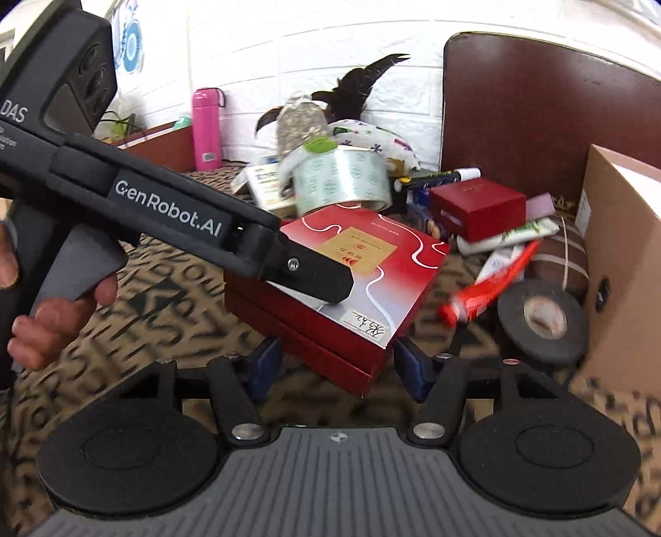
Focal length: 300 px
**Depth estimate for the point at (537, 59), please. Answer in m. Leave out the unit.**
0.262

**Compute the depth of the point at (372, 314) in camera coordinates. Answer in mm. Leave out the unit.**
134

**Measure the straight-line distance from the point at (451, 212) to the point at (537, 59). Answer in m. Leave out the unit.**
0.256

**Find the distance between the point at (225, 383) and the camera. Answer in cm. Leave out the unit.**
7.6

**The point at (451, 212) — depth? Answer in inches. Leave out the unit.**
10.9

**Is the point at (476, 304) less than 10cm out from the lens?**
No.

